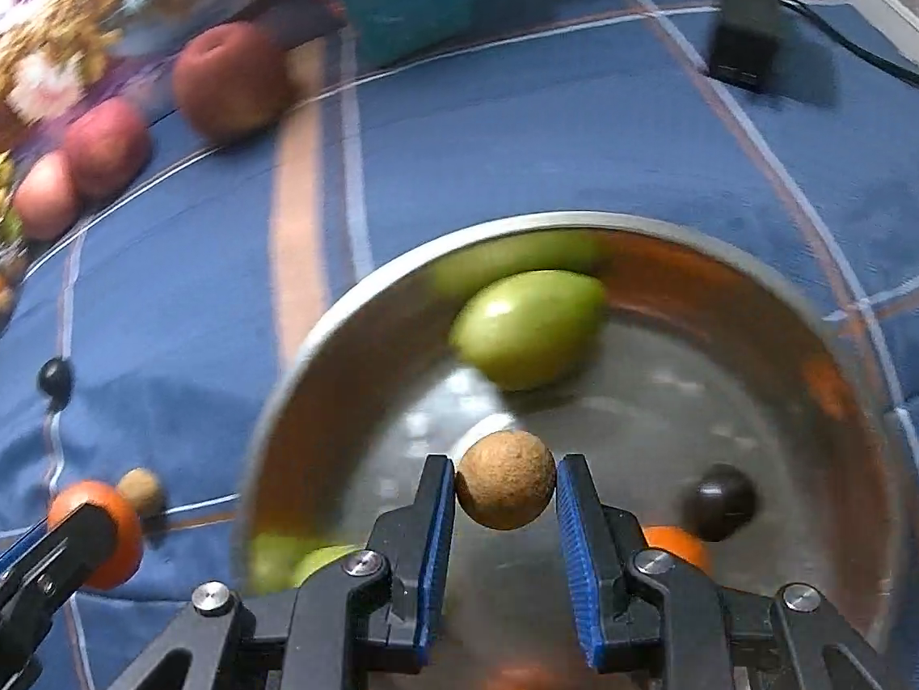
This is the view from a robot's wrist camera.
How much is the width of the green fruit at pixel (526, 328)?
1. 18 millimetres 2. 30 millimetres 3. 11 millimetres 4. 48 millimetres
4
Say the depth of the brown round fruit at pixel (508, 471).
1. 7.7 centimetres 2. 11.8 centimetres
2
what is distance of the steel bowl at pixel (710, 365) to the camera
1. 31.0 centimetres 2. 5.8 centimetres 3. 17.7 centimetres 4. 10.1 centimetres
3
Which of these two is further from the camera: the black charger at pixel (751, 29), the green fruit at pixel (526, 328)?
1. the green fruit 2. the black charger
2
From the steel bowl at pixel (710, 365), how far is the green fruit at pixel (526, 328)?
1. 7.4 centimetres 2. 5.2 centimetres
1
